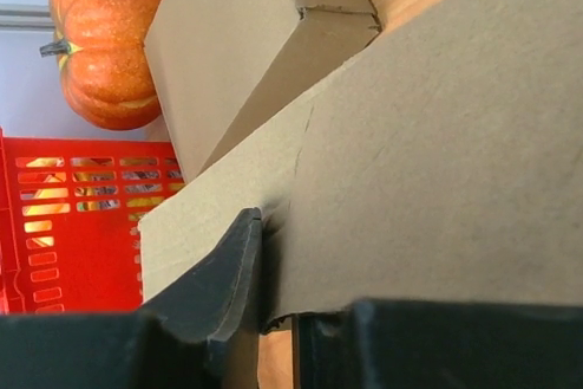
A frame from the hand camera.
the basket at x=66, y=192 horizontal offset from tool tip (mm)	left by 201
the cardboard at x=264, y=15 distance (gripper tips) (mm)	234
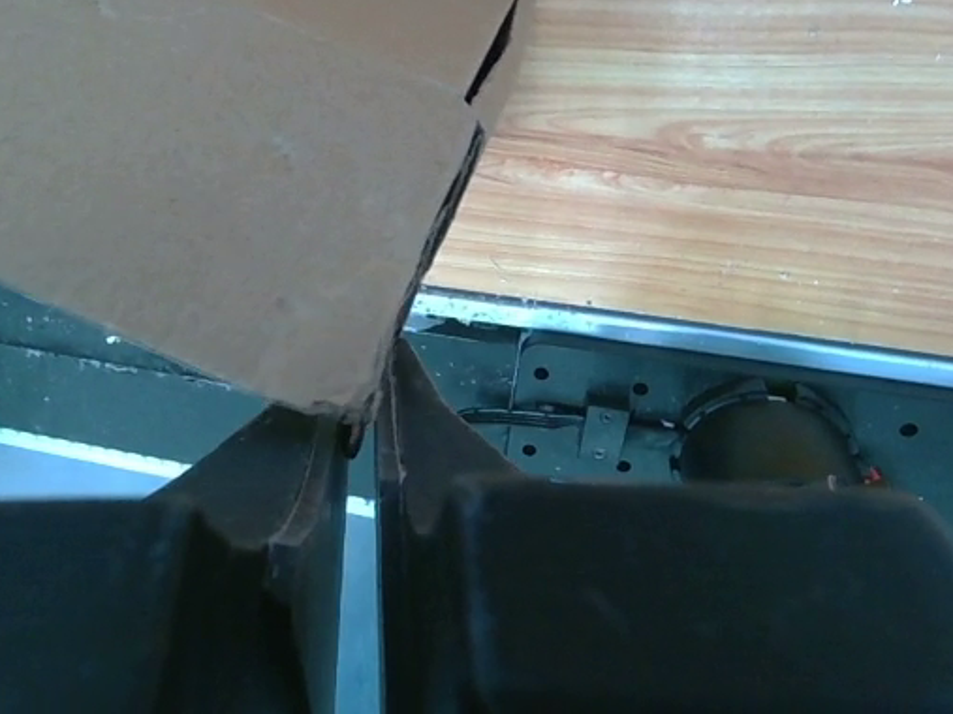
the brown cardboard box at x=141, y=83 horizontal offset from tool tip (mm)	left by 26
